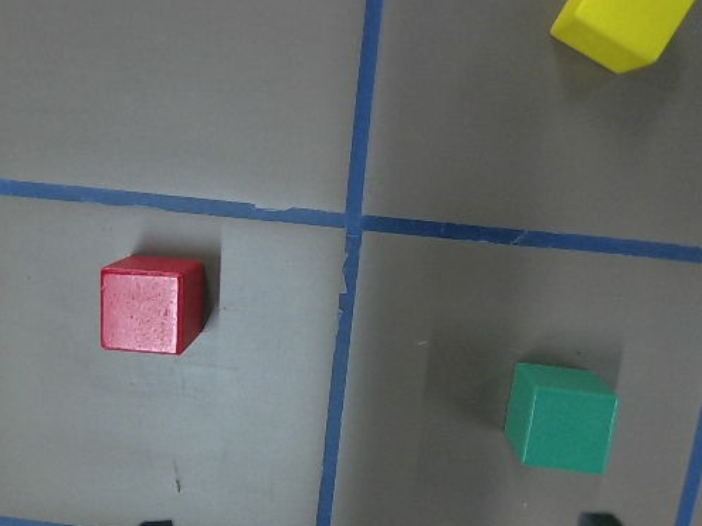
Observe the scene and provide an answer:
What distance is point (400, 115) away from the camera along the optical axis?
0.404 metres

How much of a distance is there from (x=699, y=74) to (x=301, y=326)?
11.06 inches

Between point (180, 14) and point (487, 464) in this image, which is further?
point (487, 464)

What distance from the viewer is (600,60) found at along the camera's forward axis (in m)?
0.388

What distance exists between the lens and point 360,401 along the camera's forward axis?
43.2 centimetres

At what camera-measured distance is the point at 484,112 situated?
1.323 ft

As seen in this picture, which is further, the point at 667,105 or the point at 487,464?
the point at 487,464

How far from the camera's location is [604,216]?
1.350 ft

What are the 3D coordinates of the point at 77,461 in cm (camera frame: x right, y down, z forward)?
(-19.0, 13.8, 44.2)

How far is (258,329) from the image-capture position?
0.426m

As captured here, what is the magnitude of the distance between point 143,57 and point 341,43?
120 millimetres

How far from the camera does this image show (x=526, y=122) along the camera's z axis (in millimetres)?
404

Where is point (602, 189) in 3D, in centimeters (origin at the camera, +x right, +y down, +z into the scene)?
(15.2, -4.4, 40.9)

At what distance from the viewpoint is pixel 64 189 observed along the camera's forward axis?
0.413 metres

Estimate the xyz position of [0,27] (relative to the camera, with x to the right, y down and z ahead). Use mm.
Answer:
(-214, -144, 399)

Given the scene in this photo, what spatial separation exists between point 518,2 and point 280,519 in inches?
14.29

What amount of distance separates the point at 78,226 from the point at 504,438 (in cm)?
31.0

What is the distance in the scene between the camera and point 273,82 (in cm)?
40.2

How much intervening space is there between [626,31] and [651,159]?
3.53 inches

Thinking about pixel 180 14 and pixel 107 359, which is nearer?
pixel 180 14

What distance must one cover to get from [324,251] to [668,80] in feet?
0.743
